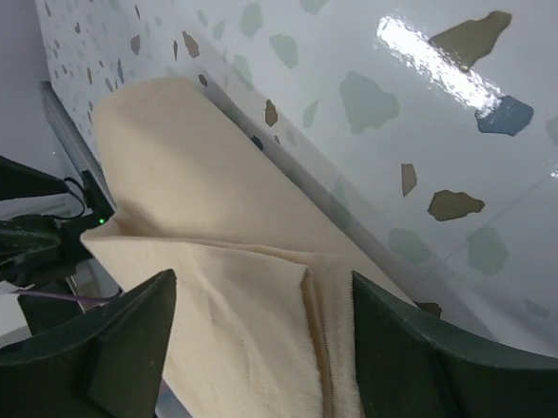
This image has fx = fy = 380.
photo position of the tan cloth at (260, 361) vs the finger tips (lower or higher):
lower
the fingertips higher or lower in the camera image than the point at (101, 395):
higher
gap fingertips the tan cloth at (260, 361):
1.4 inches
